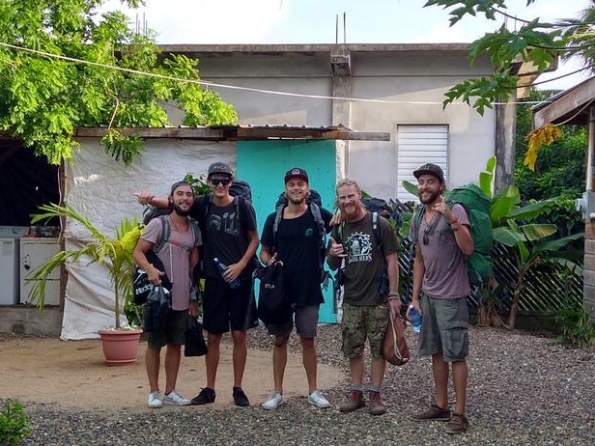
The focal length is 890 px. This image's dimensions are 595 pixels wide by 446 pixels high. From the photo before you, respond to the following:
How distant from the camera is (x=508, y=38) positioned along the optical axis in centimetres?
636

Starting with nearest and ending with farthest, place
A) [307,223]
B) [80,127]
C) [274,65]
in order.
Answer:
[307,223] < [80,127] < [274,65]

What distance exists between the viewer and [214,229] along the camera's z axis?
6.78 m

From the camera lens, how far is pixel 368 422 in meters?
6.39

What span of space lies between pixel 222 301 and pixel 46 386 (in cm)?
238

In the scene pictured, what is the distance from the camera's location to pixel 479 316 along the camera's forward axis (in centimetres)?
1208

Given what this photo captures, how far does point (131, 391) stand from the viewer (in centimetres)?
780

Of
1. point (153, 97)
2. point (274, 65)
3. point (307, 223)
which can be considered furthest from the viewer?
point (274, 65)

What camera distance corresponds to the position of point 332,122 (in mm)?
16060

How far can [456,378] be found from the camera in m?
6.20

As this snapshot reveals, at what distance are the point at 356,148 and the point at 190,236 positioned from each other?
9480 millimetres

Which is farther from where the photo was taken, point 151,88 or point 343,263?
point 151,88

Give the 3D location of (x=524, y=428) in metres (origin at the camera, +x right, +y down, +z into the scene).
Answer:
(1.62, 1.46, 6.31)

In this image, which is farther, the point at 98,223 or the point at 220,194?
the point at 98,223

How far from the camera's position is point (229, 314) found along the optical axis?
6.71 m

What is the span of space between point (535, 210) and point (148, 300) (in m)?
6.46

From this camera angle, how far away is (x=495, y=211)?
11379 mm

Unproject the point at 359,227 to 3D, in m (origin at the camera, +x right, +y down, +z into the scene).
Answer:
(0.46, 0.03, 6.67)

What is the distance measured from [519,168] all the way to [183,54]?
6.79m

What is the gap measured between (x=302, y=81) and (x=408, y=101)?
1.93 m

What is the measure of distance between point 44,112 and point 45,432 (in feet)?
17.6

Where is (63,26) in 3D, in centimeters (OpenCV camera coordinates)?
(-346, -290, 1321)

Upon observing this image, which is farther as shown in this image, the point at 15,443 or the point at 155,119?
the point at 155,119
